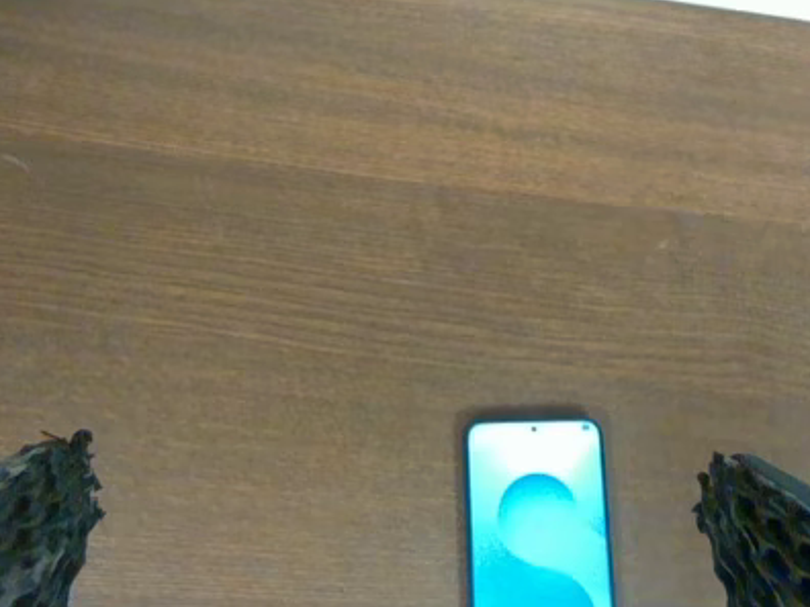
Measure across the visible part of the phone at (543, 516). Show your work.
Actual size ≈ 7.3 cm
Edge pixels: (470, 520), (606, 514)
Apparent size = √((606 − 470)² + (520 − 514)²) = 136 px
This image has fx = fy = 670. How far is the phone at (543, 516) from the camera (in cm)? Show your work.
Distance from the camera = focal length × actual size ÷ apparent size = 670 × 7.3 ÷ 136 = 36.0 cm
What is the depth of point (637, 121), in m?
0.419
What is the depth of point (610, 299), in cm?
38.9
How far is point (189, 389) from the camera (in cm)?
35.2
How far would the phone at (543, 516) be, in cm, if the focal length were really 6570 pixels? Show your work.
Distance from the camera = focal length × actual size ÷ apparent size = 6570 × 7.3 ÷ 136 = 352.7 cm
